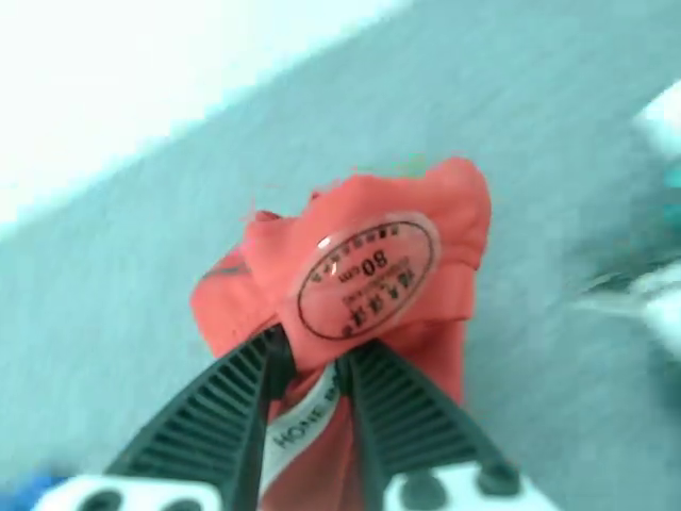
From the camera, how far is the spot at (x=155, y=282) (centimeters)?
32.9 cm, roughly.
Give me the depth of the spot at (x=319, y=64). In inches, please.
Its depth is about 14.5 in.
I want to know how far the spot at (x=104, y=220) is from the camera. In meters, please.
The depth is 0.346 m.
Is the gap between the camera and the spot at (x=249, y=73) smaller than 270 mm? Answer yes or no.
no
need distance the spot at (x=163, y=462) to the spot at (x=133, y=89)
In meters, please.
Around 0.363 m, point to point.
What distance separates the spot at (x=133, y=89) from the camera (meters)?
The spot at (x=133, y=89) sits about 0.381 m away.
